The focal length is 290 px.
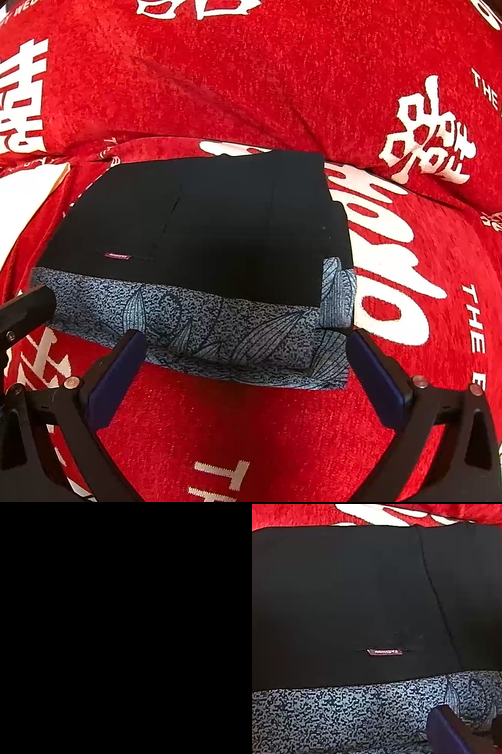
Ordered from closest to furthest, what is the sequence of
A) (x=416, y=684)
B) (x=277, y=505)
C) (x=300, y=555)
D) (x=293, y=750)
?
(x=293, y=750), (x=416, y=684), (x=300, y=555), (x=277, y=505)

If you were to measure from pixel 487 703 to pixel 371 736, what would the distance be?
0.083m

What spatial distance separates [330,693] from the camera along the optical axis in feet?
0.495

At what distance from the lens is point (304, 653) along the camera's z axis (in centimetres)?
16.8

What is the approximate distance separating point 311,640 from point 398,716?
6.9 centimetres

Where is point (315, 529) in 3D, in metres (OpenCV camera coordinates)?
(-0.052, -0.089, 0.249)

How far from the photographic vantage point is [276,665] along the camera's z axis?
0.520 feet

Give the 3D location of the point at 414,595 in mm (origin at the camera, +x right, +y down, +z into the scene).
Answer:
(28, -24, 220)

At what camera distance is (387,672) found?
172 millimetres

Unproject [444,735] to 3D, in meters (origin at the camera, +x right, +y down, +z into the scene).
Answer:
(0.026, 0.039, 0.102)

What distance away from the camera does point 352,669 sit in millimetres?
166

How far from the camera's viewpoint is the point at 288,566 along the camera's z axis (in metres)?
0.215

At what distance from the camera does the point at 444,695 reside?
17.1 centimetres

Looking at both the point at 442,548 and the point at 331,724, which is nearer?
the point at 331,724

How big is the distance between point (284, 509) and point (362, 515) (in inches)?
3.93

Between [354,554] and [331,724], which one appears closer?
[331,724]

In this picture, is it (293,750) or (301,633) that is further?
(301,633)

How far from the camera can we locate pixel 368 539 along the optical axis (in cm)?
24.7

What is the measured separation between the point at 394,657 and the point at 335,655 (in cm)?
3.7

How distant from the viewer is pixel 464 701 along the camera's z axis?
0.176 meters

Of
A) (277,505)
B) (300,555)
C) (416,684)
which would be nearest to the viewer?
(416,684)
